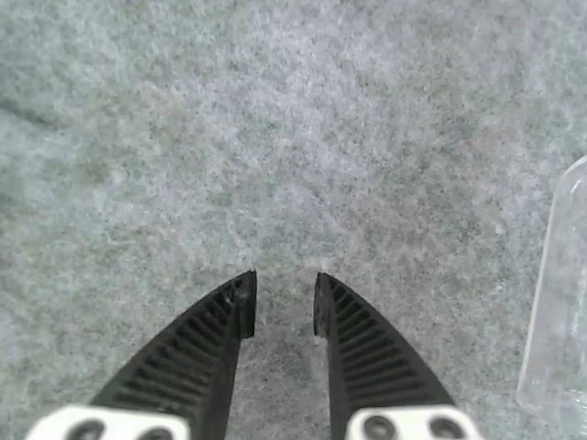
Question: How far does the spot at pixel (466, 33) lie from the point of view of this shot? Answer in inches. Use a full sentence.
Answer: The camera is separated from the spot at pixel (466, 33) by 7.1 inches.

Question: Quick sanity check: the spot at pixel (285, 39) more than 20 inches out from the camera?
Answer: no

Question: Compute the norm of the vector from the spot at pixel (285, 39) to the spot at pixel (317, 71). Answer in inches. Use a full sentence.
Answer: A straight line from the spot at pixel (285, 39) to the spot at pixel (317, 71) would be 0.7 inches long.

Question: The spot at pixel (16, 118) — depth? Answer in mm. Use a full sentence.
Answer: Relative to the camera, the spot at pixel (16, 118) sits at a depth of 130 millimeters.

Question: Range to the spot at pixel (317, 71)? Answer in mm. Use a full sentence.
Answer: The spot at pixel (317, 71) sits 164 millimeters from the camera.

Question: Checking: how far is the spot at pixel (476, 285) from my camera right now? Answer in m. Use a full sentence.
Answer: Measured from the camera, the spot at pixel (476, 285) is 0.177 meters away.

